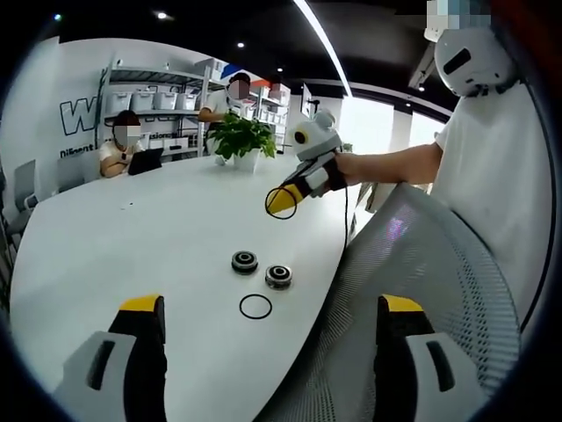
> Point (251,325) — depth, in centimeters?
Roughly 20.4 centimeters.
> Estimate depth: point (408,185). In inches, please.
Roughly 11.5 inches.
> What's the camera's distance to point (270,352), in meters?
Roughly 0.171 meters.
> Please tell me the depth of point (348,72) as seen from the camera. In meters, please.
Roughly 3.624 meters.
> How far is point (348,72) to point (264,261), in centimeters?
Roughly 540.8 centimeters.
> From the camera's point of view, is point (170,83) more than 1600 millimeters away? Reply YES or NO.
YES.
